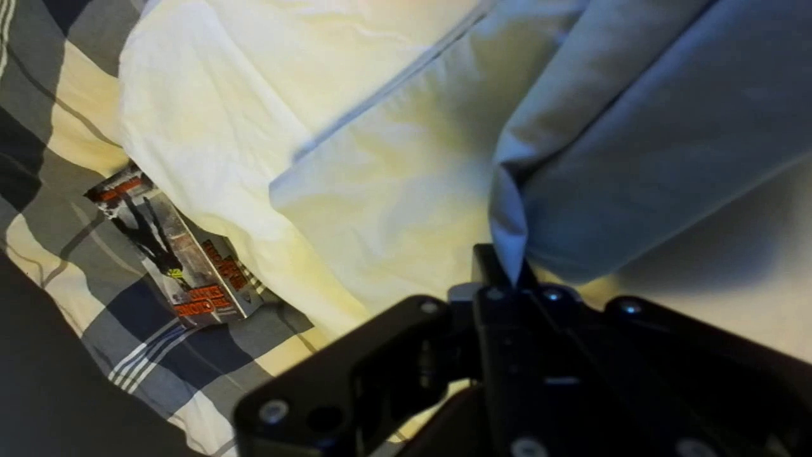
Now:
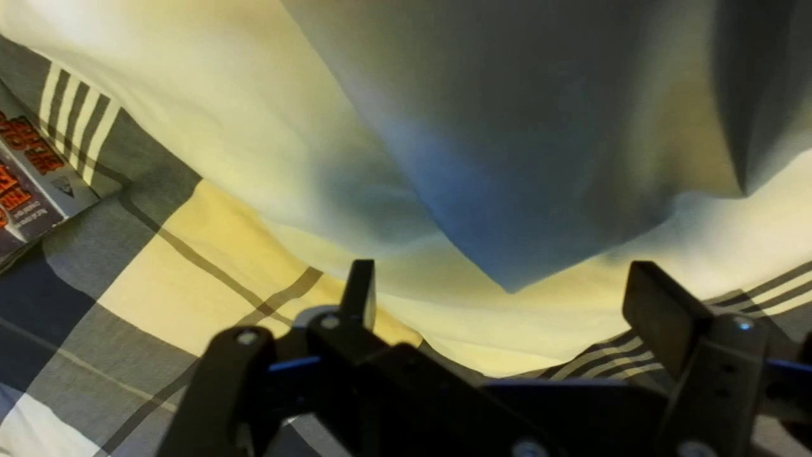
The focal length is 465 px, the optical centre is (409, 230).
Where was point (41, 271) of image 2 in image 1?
[225, 336]
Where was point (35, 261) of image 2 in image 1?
[222, 330]
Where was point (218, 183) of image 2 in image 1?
hidden
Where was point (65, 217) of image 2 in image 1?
[245, 316]
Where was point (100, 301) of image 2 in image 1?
[256, 360]
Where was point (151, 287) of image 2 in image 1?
[287, 360]
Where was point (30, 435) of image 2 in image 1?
[199, 416]
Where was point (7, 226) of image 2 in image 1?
[212, 312]
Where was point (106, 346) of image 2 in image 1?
[254, 381]
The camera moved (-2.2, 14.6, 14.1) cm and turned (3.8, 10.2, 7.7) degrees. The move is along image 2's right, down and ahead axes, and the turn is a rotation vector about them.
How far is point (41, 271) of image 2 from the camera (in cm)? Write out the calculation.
Same point in image 1: (225, 336)
Lens distortion: small
Without the rotation = (225, 336) rotated by (-3.8, -10.2, -7.7) degrees = (137, 413)
Shift in y = 413 - 271 = 142 px
Pixels from centre = 413 - 230 = 183 px
Depth = (focal length * move down - pixels from centre * move ahead) / shift = (465 * 14.6 - 183 * 14.1) / 142 = (6789 - 2580.3) / 142 = 4208.7 / 142 = 29.6 cm
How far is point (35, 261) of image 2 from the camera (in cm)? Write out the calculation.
Same point in image 1: (222, 330)
Lens distortion: small
Without the rotation = (222, 330) rotated by (-3.8, -10.2, -7.7) degrees = (132, 407)
Shift in y = 407 - 261 = 146 px
Pixels from centre = 407 - 230 = 177 px
Depth = (focal length * move down - pixels from centre * move ahead) / shift = (465 * 14.6 - 177 * 14.1) / 146 = (6789 - 2495.7) / 146 = 4293.3 / 146 = 29.4 cm
